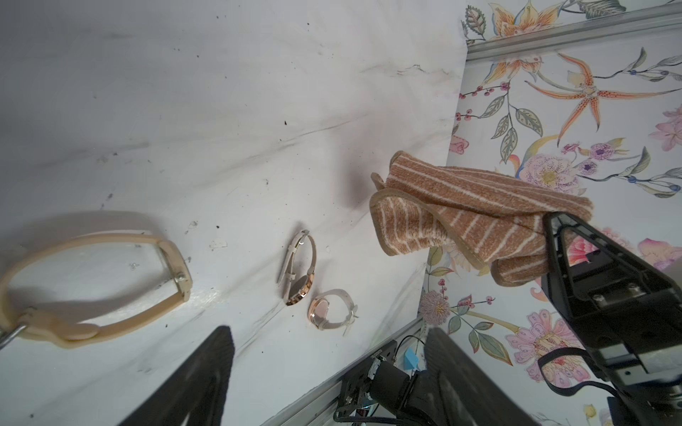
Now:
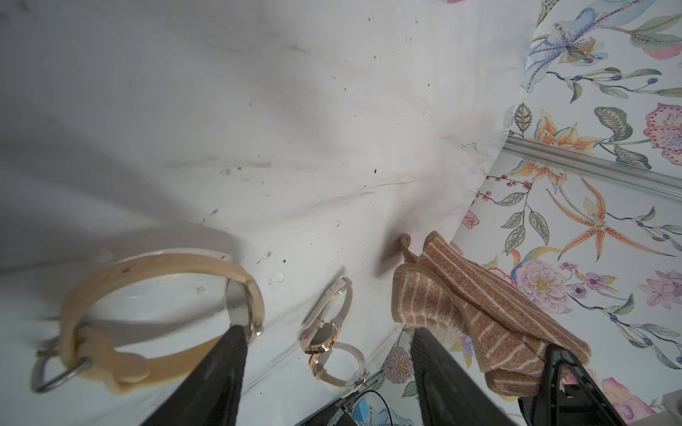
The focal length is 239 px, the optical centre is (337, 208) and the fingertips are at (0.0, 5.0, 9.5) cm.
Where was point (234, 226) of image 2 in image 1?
[140, 205]
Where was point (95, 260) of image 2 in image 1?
[10, 255]
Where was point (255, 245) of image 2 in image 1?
[174, 217]
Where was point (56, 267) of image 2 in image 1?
out of view
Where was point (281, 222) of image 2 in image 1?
[190, 190]
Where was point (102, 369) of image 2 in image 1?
[42, 329]
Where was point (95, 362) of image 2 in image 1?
[32, 324]
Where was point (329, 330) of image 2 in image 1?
[303, 279]
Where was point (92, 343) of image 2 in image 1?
[33, 315]
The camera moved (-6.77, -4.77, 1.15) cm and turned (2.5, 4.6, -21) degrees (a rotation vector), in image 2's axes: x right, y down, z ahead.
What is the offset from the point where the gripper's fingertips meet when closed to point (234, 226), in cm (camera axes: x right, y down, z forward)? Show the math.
Match in image 1: (140, 205)
Lens distortion: small
Without the rotation = (140, 205) rotated by (-2.5, -4.6, 21) degrees = (121, 137)
Parallax in x = 121 - 234 = -113 px
Pixels from centre = 121 - 337 = -216 px
Depth = (focal length · move right - pixels from centre · move ahead) / parallax = (239 · (-6.77) - (-216) · 1.15) / (-113) = (-1618.03 - (-248.4)) / (-113) = -1369.63 / (-113) = 12.1 cm
Right of the camera = (x - centre x) · depth / focal length = (234 - 337) · 12.1 / 239 = -5.2 cm
Down from the camera = (y - centre y) · depth / focal length = (226 - 208) · 12.1 / 239 = 0.9 cm
Offset = (right, down, depth) - fingertips = (-5.2, 0.9, 12.1) - (0.0, 5.0, 9.5) = (-5.2, -4.1, 2.6) cm
Between the fingers? no
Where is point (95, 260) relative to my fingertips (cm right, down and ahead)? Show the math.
Match in image 1: (10, 255)
Lens distortion: small
Without the rotation = (10, 255) rotated by (-2.5, -4.6, 21) degrees = (-48, 133)
Parallax in x = -48 - 95 = -143 px
Pixels from centre = -48 - 337 = -385 px
Depth = (focal length · move right - pixels from centre · move ahead) / parallax = (239 · (-6.77) - (-385) · 1.15) / (-143) = (-1618.03 - (-442.75)) / (-143) = -1175.28 / (-143) = 8.2 cm
Right of the camera = (x - centre x) · depth / focal length = (95 - 337) · 8.2 / 239 = -8.3 cm
Down from the camera = (y - centre y) · depth / focal length = (260 - 208) · 8.2 / 239 = 1.8 cm
Offset = (right, down, depth) - fingertips = (-8.3, 1.8, 8.2) - (0.0, 5.0, 9.5) = (-8.3, -3.2, -1.3) cm
Between the fingers? no
